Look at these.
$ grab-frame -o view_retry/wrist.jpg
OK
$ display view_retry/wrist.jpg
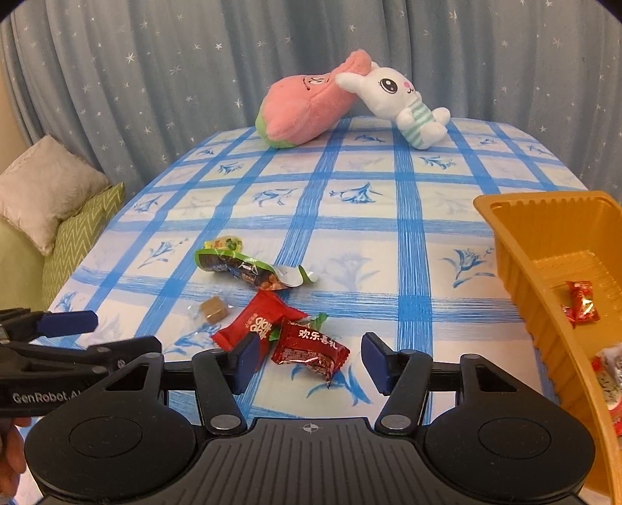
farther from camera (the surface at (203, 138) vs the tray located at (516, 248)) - the surface at (203, 138)
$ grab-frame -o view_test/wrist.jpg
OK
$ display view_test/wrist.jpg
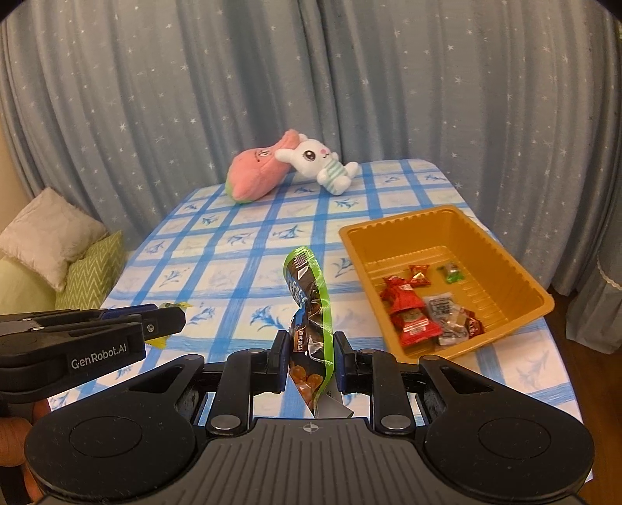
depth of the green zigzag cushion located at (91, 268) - 0.866 m
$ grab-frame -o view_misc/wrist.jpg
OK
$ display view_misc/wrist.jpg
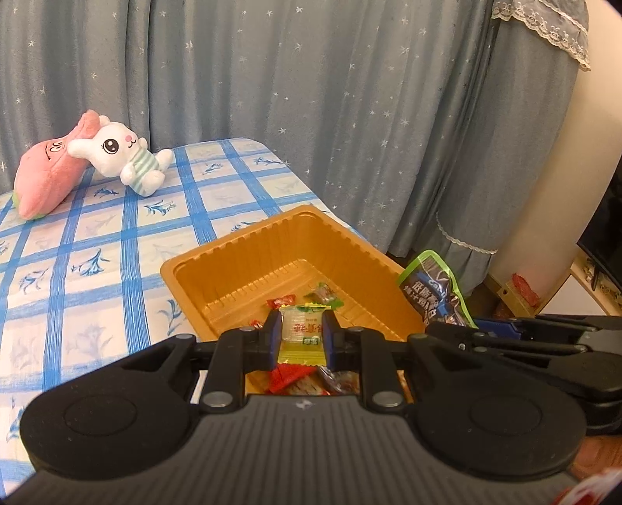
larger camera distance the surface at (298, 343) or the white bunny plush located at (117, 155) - the white bunny plush located at (117, 155)
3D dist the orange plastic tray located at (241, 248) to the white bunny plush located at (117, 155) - 0.286 m
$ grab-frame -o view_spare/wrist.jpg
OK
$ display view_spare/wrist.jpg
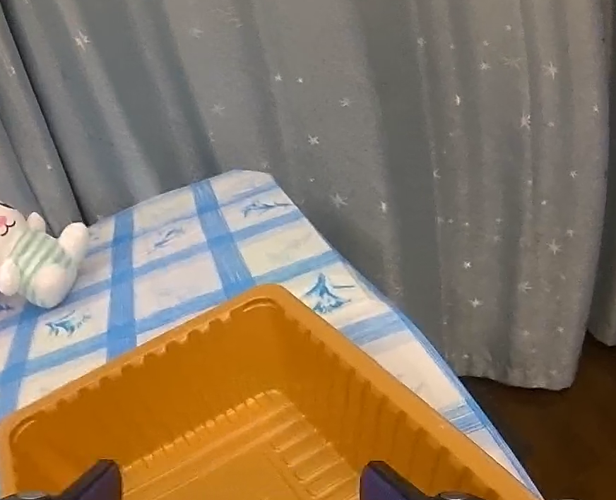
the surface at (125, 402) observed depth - 0.317 m
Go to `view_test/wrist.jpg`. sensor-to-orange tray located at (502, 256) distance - 0.339 m
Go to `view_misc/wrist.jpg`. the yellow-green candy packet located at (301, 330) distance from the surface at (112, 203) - 0.481 m
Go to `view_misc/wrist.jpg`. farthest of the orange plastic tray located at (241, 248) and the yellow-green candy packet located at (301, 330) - the orange plastic tray
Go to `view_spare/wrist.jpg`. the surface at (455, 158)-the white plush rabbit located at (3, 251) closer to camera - the white plush rabbit located at (3, 251)
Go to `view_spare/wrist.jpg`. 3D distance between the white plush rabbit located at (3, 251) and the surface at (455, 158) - 0.817 m
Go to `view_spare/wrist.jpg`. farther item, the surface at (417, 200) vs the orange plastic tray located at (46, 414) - the surface at (417, 200)
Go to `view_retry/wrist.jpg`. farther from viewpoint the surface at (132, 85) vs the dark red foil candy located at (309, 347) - the surface at (132, 85)
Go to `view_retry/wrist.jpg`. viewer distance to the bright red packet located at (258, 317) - 0.209 m
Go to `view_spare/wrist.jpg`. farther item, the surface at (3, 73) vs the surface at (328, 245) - the surface at (3, 73)
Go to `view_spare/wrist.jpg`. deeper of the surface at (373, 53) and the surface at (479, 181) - the surface at (479, 181)
